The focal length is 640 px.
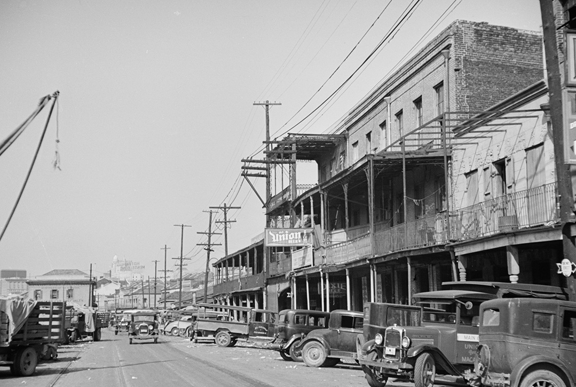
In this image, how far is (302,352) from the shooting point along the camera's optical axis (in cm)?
2089

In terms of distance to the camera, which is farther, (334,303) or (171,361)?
(334,303)

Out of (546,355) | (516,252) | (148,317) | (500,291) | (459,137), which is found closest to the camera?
(546,355)

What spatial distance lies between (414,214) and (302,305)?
62.9 feet

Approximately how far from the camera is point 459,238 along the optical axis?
19.6 metres

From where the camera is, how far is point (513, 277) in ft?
55.6

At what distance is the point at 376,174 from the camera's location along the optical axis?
26133 mm

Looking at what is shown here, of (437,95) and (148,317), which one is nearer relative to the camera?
(437,95)

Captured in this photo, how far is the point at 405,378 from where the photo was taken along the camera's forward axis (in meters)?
16.4

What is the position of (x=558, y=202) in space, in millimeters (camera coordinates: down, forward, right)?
(214, 15501, 6572)

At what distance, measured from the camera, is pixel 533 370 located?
1057cm

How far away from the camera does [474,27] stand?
83.1 ft

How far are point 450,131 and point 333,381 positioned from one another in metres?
9.64

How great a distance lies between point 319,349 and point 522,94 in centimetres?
1023

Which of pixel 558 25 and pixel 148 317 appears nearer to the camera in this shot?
pixel 558 25

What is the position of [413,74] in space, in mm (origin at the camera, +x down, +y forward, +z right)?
(-5330, 28484, 5605)

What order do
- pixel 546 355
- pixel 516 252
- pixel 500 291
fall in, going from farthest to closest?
pixel 516 252
pixel 500 291
pixel 546 355

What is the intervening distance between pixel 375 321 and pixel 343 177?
1189 cm

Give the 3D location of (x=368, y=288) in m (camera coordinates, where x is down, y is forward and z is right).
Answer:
(5.03, 33.77, 4.28)

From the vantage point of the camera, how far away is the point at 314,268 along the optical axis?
32.2m

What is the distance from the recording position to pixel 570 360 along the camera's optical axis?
1068 cm

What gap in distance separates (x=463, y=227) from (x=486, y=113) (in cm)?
361

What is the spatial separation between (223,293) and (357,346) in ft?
156
